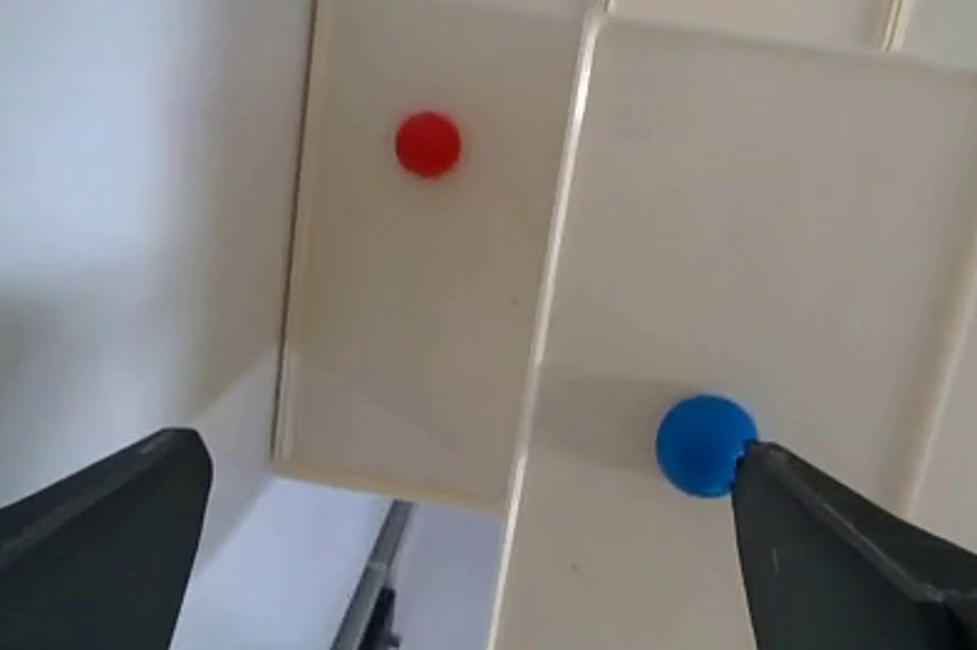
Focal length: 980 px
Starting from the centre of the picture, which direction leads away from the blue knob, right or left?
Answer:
Left.
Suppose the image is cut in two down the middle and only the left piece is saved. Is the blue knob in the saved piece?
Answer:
No.
